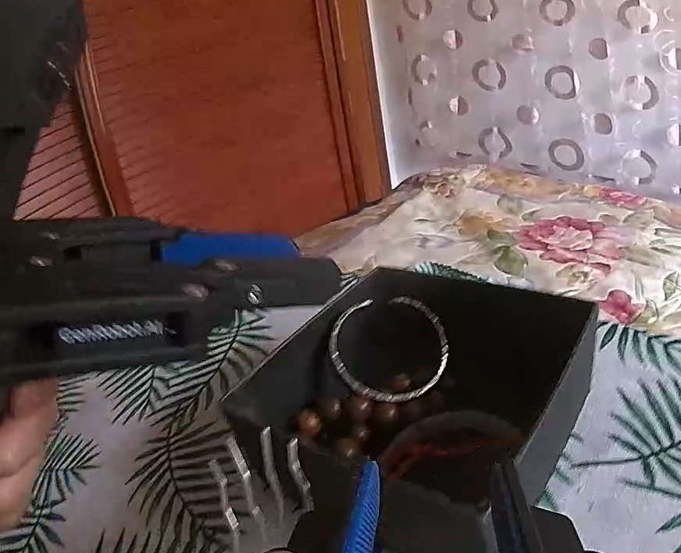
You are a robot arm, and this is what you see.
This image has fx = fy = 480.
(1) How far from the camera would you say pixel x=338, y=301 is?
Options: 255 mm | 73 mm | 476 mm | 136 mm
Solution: 255 mm
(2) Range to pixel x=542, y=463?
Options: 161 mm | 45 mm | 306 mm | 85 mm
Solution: 161 mm
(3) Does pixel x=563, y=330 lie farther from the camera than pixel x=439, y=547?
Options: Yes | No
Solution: Yes
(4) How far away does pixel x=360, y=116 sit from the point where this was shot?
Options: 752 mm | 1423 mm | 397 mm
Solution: 1423 mm
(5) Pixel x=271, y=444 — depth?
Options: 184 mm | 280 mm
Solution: 184 mm
